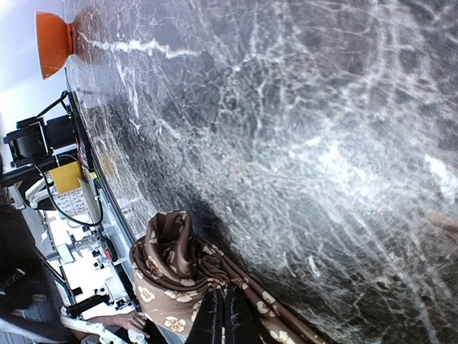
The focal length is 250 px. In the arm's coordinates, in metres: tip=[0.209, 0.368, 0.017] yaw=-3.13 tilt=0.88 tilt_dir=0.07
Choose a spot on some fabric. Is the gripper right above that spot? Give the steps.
Fabric: pixel (177, 265)
Where the gripper would land: (238, 286)
Error right in the image ≈ -0.014 m
Error up in the image ≈ 0.016 m
Image right, in the arm's axes = (cos(yaw), sin(yaw)) = (cos(-3.13), sin(-3.13)) = (-1.000, -0.012)
Image up, in the arm's axes = (-sin(yaw), cos(yaw)) = (0.012, -1.000)
Move = error right * image right + error up * image up = -0.014 * (-1.000, -0.012) + 0.016 * (0.012, -1.000) = (0.014, -0.016) m
New position = tip + move = (0.209, 0.368) + (0.014, -0.016) = (0.223, 0.352) m
Length of the move = sqrt(0.014^2 + (-0.016)^2) = 0.021 m
Lined up (within 0.02 m)? 0.021 >= 0.02, so no
